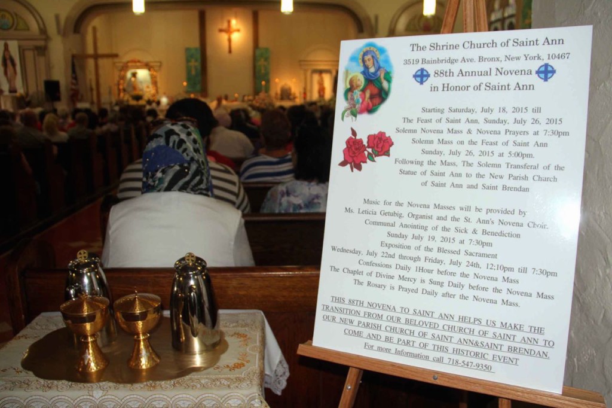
Determine the physical width of the gold chalice at pixel column 86, row 329. I need it in feet. Digits only.
0.3

Actual length of the gold chalice at pixel column 86, row 329, please. I need it in feet. Digits only.
0.7

